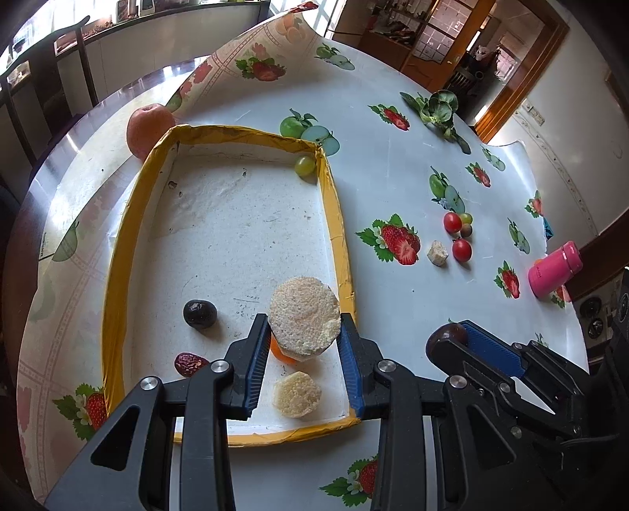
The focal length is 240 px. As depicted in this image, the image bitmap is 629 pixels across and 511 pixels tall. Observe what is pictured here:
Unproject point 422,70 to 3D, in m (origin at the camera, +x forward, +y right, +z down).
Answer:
(1.544, 1.113, -1.749)

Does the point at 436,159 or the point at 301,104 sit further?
the point at 436,159

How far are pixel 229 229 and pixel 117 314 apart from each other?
0.437ft

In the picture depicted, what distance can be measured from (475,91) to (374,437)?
339.3 cm

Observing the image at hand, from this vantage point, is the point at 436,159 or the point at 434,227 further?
the point at 436,159

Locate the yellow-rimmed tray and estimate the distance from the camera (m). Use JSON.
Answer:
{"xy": [334, 220], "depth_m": 0.230}

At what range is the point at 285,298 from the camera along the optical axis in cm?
10.9

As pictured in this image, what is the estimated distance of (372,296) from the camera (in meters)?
0.239

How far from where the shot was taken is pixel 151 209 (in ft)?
0.669

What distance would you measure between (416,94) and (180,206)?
568 millimetres

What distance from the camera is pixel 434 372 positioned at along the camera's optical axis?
0.688 ft

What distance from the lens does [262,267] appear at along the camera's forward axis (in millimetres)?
222

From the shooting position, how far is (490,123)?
1.393 m

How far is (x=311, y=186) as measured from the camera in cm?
28.1

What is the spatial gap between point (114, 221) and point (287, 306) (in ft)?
0.758

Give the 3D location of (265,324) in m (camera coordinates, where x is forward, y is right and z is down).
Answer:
(0.110, -0.018, 0.031)

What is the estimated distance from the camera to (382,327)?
0.225m

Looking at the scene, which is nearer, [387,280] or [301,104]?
[387,280]
